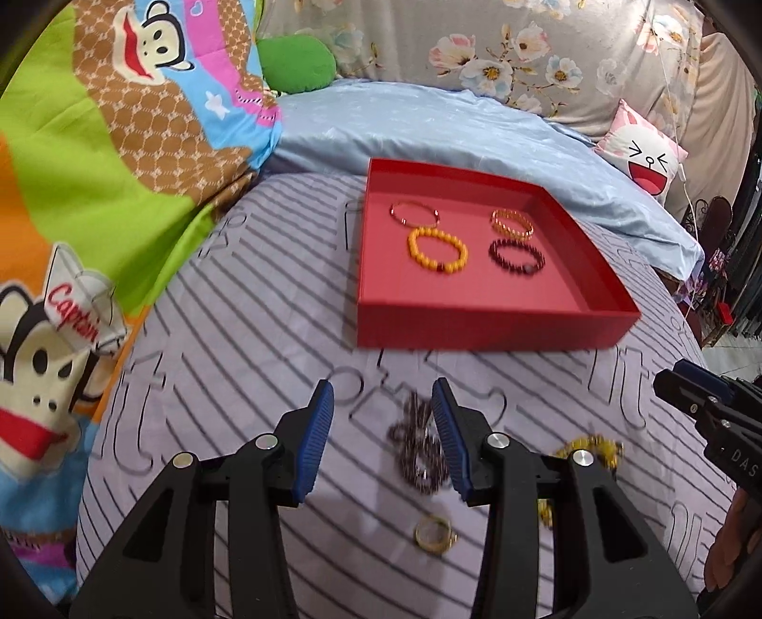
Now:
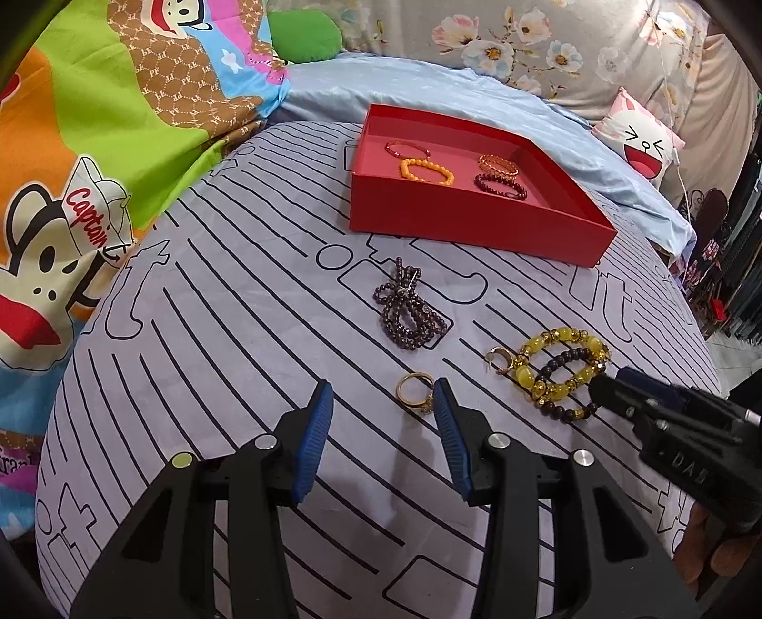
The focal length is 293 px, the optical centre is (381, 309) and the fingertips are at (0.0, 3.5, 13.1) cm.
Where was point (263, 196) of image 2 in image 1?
[258, 295]
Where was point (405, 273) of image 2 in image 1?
[421, 409]
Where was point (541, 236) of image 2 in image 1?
[564, 336]
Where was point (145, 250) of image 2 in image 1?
[139, 363]
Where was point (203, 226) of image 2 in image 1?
[196, 338]
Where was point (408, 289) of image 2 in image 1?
[425, 434]
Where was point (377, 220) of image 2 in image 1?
[389, 340]
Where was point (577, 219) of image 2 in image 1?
[603, 314]
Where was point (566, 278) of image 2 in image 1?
[586, 371]
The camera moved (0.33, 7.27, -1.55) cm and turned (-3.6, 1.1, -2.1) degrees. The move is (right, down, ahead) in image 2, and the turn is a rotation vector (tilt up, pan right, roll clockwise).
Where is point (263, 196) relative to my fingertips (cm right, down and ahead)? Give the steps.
Same point in image 1: (258, 295)
Lens distortion: too large to triangulate
Estimated depth ~ 23.5 cm
Right of the camera ~ -10.6 cm
Down from the camera ~ -10.2 cm
Offset = (right, down, depth) - fingertips = (-10.6, -10.2, 23.5) - (0.0, 3.5, 13.1) = (-10.6, -13.7, 10.4) cm
Between the fingers? no
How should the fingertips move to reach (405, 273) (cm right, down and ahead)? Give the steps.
Same point in image 1: (421, 409)
Lens distortion: small
Corrected for the turn = (421, 409) rotated by (3.6, -1.1, 2.1) degrees = (411, 390)
Disparity in y = 390 - 273 = 117 px
Pixels from centre = 390 - 309 = 81 px
Depth = (focal length * move down - pixels from centre * move ahead) / disparity = (293 * 7.27 - 81 * (-1.55)) / 117 = (2130.11 - (-125.55)) / 117 = 2255.66 / 117 = 19.3 cm
Right of the camera = (x - centre x) * depth / focal length = (405 - 381) * 19.3 / 293 = 1.6 cm
Down from the camera = (y - centre y) * depth / focal length = (273 - 309) * 19.3 / 293 = -2.4 cm
Offset = (right, down, depth) - fingertips = (1.6, -2.4, 19.3) - (0.0, 3.5, 13.1) = (1.6, -5.9, 6.2) cm
Between the fingers? no
